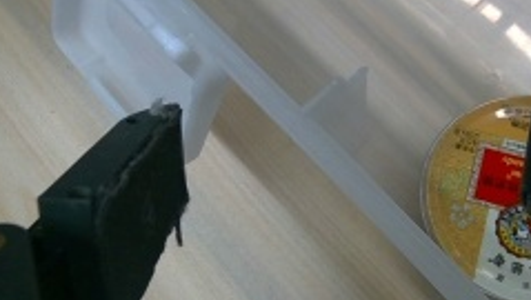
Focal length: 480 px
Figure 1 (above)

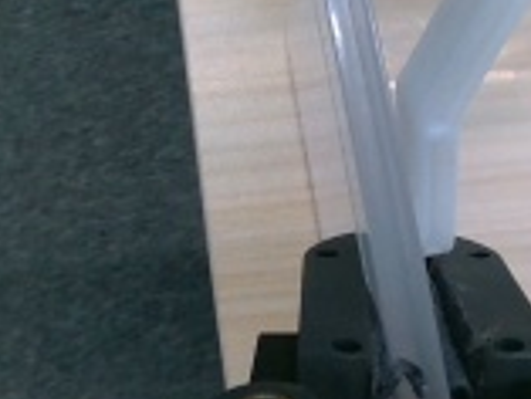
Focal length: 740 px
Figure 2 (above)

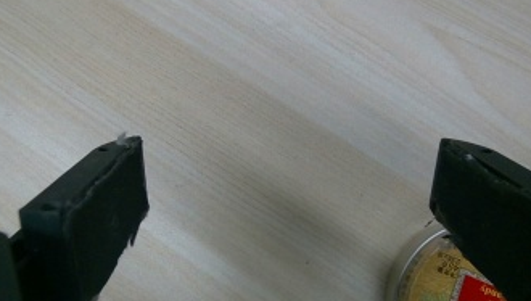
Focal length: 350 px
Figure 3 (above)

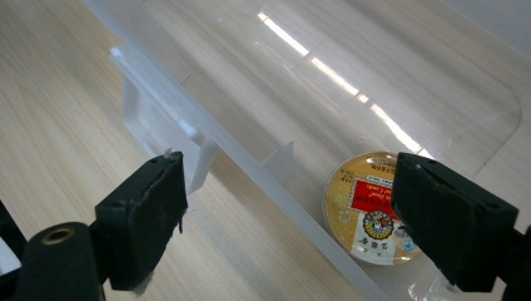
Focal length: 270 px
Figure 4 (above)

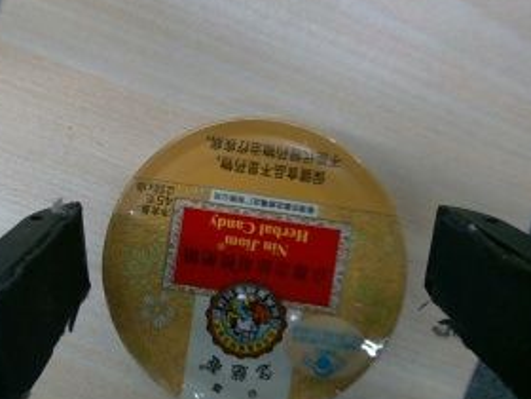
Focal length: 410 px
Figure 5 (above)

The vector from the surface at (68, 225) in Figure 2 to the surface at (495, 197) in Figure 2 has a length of 67.8 centimetres.
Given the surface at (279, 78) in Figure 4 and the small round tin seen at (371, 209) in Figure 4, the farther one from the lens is the surface at (279, 78) in Figure 4.
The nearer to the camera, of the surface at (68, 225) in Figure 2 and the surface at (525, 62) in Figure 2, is the surface at (525, 62) in Figure 2.
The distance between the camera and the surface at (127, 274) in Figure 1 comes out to 7.6 centimetres.
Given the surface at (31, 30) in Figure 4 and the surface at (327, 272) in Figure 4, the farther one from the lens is the surface at (31, 30) in Figure 4.
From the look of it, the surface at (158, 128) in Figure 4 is 15.4 centimetres from the camera.
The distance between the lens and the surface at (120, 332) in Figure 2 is 77.4 centimetres.
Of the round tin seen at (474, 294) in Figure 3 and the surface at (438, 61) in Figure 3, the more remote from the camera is the surface at (438, 61) in Figure 3.
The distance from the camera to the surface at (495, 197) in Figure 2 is 17.8 centimetres.
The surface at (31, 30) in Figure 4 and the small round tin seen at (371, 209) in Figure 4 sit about 33.9 centimetres from each other.
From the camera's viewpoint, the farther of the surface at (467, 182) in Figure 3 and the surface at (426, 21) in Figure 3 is the surface at (426, 21) in Figure 3.
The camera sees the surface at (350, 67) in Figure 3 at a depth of 16.3 centimetres.
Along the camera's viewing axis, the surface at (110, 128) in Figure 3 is 16.0 centimetres out.
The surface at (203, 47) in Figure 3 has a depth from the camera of 16.5 centimetres.
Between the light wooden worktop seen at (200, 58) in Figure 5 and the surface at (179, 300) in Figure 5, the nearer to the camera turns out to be the surface at (179, 300) in Figure 5.
